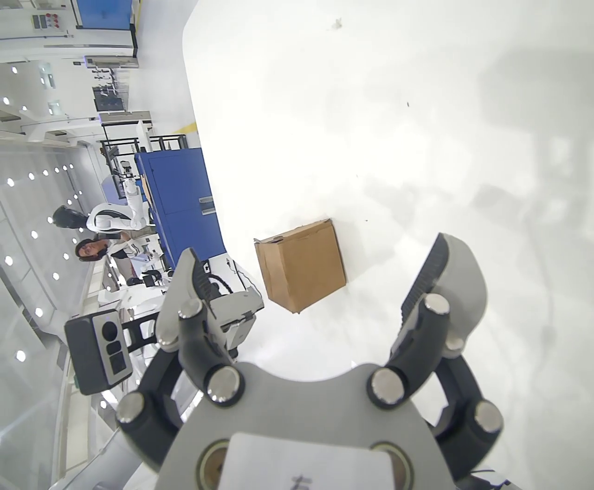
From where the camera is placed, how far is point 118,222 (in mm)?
1678

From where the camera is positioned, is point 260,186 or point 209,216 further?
point 209,216

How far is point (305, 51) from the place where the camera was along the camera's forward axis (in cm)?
23.7

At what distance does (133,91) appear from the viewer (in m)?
4.103

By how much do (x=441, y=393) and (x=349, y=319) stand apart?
0.421ft

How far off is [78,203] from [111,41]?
10.316ft

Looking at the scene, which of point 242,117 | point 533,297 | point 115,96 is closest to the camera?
point 533,297

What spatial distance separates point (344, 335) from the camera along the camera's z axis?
0.335 m

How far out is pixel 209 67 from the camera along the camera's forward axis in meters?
0.431

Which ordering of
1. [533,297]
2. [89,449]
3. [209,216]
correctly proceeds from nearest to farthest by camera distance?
[533,297]
[209,216]
[89,449]

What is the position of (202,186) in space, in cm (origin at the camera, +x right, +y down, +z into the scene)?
(-56.7, -26.5, 120.4)

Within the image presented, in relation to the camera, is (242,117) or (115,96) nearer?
(242,117)

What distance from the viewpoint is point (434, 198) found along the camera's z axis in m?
0.180

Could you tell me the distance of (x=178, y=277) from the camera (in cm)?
9.6

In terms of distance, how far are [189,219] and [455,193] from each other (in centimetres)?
126.5

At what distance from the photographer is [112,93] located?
3910 millimetres

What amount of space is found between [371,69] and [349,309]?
0.274 m

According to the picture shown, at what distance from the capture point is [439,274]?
0.081 meters

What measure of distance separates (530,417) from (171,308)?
27.7cm

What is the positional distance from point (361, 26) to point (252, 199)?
32.3 cm

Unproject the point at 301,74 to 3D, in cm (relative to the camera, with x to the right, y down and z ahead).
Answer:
(-0.4, -18.5, 25.0)

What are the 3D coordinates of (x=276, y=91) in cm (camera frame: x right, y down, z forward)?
(-3.8, -19.3, 29.3)

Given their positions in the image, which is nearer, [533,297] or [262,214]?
[533,297]
